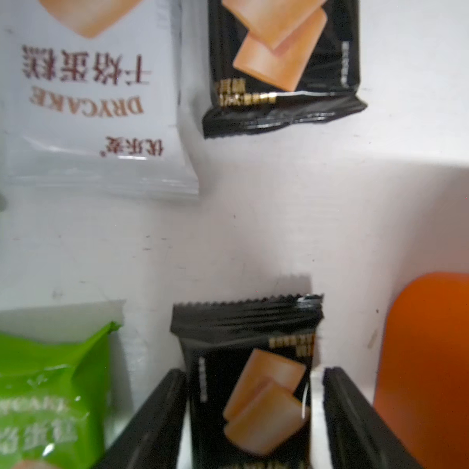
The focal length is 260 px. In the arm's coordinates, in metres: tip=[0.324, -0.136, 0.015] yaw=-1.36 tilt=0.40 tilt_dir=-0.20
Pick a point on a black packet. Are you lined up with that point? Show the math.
Black packet: pixel (247, 386)
Where the gripper would land: (257, 378)
Error right in the image: about -0.005 m
Error up in the image: about 0.003 m
Image right, in the arm's axes = (cos(yaw), sin(yaw)) = (cos(-1.36), sin(-1.36)) = (0.209, -0.978)
Image up, in the arm's axes = (-sin(yaw), cos(yaw)) = (0.978, 0.209)
Move = error right * image right + error up * image up = -0.005 * (0.209, -0.978) + 0.003 * (0.978, 0.209) = (0.002, 0.006) m
Goal = tip + move = (0.324, -0.136) + (0.002, 0.006) = (0.326, -0.130) m
Length of the move = sqrt(0.002^2 + 0.006^2) = 0.006 m
Lined up (within 0.02 m)? 0.006 < 0.02, so yes
